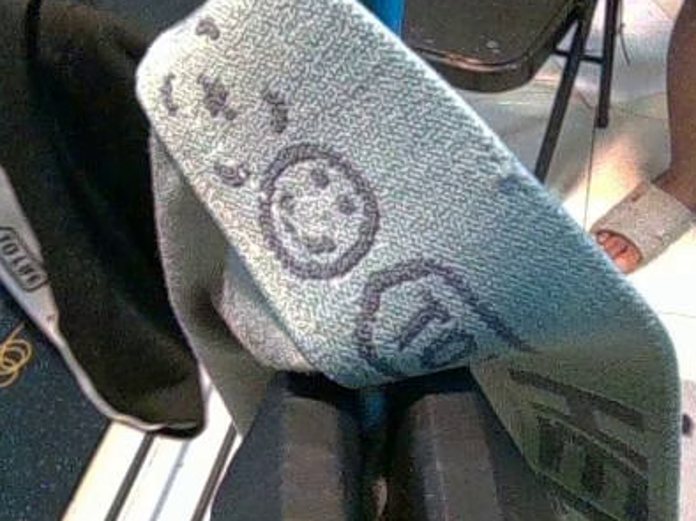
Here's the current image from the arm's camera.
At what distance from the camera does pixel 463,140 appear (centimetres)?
6.4cm
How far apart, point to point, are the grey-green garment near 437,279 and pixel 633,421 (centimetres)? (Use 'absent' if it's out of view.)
3.1cm
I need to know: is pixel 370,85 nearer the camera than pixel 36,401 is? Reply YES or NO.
YES
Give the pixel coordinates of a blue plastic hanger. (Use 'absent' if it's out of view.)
absent
